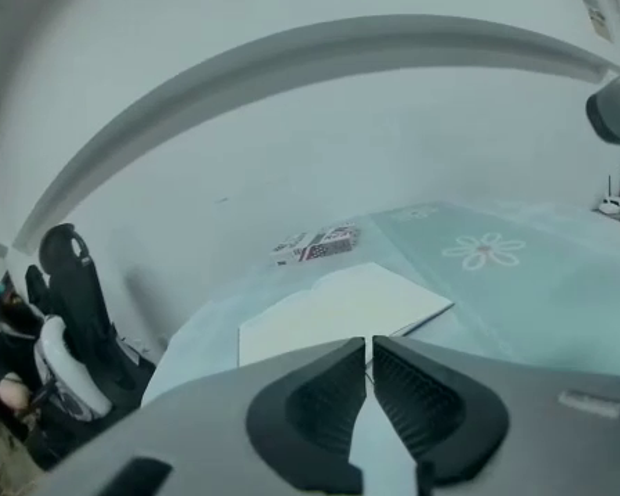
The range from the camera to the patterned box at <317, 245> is 564 mm.
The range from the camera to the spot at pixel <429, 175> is 752 mm.
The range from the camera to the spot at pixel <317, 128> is 760 mm.
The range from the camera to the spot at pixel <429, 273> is 315 mm.
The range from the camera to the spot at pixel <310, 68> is 692 mm.
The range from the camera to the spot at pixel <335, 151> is 778 mm.
